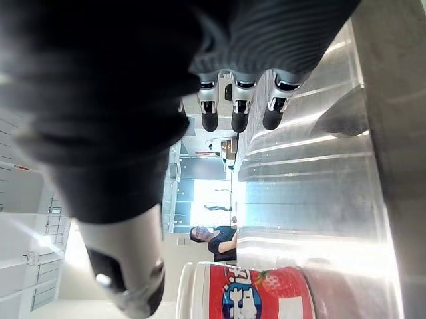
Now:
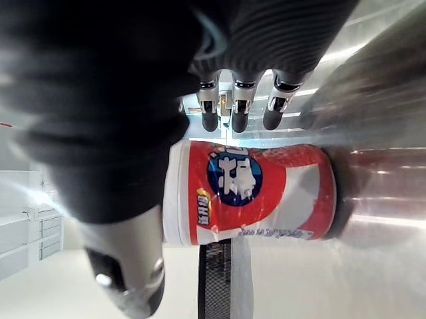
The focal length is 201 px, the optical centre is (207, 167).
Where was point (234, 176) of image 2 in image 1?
moved
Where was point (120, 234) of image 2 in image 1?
on the gripper
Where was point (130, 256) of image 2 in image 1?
on the gripper
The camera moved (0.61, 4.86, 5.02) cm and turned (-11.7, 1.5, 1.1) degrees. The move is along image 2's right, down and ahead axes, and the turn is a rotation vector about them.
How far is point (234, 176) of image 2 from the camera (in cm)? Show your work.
Same point in image 1: it moved, so can't triangulate
Estimated depth ≈ 10.9 cm
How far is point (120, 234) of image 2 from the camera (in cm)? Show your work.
Same point in image 1: it moves with the camera, so can't triangulate
Estimated depth ≈ 6.6 cm
